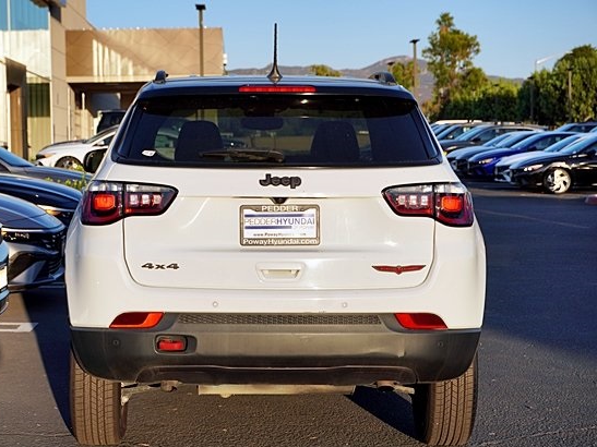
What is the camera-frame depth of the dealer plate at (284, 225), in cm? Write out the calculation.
Opposite edges: (240, 225), (319, 225)
Real size across the line of sight ≈ 30.7 cm
Size in the image = 319 - 240 = 79 px
Focal length ≈ 1450 px
Depth = focal length · real size / size in the image = 1450 · 30.7 / 79 = 563.5 cm
